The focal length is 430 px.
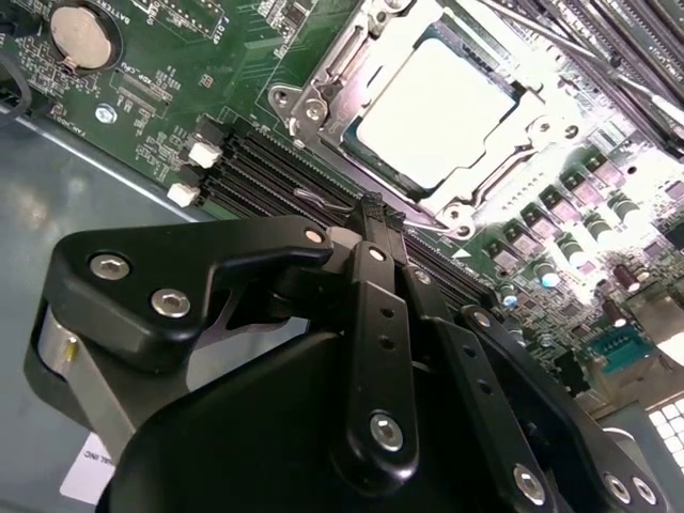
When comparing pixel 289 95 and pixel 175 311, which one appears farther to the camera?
pixel 289 95

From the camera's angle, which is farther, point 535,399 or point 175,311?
point 535,399

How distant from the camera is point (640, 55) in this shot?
0.458 feet

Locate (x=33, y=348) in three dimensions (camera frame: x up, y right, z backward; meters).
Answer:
(-0.017, -0.056, -0.077)

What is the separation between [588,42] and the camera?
13.9cm

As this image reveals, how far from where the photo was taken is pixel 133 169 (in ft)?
0.584

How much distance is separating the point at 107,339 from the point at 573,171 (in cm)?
17.0

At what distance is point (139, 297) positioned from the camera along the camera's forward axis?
0.229ft

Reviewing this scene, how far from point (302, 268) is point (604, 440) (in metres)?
0.076

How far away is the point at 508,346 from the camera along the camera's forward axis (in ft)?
0.358

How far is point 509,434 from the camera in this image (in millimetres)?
73

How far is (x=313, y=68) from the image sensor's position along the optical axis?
0.494 feet

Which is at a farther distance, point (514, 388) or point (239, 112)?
point (239, 112)

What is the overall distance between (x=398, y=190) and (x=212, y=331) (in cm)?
10.2

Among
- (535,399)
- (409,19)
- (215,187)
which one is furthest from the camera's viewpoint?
(215,187)

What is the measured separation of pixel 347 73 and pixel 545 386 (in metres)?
0.113

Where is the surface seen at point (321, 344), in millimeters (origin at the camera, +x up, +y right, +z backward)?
(-18, -4, -84)

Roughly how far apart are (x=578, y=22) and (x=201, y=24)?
12.5 centimetres

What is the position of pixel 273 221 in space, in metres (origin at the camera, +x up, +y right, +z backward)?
(0.008, -0.017, -0.110)

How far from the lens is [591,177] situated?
167 mm

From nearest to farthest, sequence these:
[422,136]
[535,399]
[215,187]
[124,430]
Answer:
[124,430]
[535,399]
[422,136]
[215,187]

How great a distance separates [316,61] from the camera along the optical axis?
0.149 m
